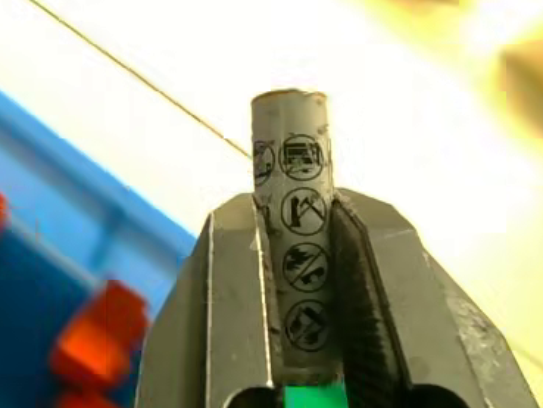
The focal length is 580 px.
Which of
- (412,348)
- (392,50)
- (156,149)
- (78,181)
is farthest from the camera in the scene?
(392,50)

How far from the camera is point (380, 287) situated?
0.071 metres

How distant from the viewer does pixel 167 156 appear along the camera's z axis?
11.26 inches

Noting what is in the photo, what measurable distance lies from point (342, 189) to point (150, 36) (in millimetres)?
249

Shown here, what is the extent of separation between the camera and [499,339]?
0.219ft

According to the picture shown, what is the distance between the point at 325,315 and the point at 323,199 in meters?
0.018

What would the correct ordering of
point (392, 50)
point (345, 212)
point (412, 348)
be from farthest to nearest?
point (392, 50) > point (345, 212) > point (412, 348)

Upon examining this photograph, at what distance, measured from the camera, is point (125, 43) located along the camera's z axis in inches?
12.05

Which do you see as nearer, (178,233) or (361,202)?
(361,202)

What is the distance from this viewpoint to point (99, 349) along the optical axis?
7.52 inches

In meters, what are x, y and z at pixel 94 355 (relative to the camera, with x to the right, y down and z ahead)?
(-0.058, 0.050, 0.190)

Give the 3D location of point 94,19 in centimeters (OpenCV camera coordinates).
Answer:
(-9.6, -10.0, 30.4)

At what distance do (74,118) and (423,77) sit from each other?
0.243 m

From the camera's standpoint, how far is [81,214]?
20.6 cm

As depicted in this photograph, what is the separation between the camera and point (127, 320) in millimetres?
200

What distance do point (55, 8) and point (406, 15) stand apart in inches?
9.96

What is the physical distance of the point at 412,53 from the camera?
1.346 ft

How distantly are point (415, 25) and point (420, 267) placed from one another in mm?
388

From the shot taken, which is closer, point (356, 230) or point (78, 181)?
point (356, 230)

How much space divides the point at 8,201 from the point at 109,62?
10.7 centimetres

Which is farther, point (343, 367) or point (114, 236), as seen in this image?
point (114, 236)

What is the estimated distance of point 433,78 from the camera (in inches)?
16.06

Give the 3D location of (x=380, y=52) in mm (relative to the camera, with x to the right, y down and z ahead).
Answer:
(73, -103, 396)
